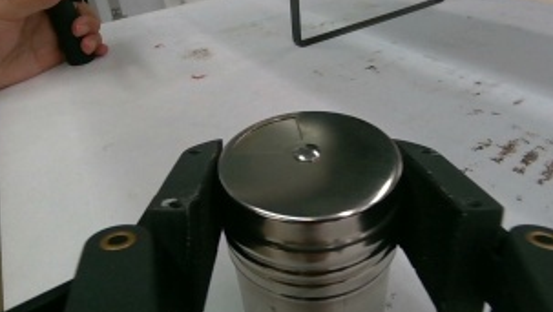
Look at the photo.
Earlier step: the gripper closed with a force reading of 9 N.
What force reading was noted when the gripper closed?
9 N
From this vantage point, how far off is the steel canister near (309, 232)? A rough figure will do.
The range from the camera to the steel canister near (309, 232) is 7 cm.
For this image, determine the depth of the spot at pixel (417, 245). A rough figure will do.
The distance between the lens and the spot at pixel (417, 245) is 8 cm.
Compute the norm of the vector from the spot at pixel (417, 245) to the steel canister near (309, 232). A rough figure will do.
The spot at pixel (417, 245) and the steel canister near (309, 232) are 3 cm apart.
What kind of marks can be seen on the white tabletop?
It has scattered brownish and reddish stains or scuffs.
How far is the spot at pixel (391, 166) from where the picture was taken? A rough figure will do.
From the lens, the spot at pixel (391, 166) is about 8 cm away.
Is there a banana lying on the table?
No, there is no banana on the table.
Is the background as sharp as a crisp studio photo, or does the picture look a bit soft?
The picture looks a bit soft and grainy.
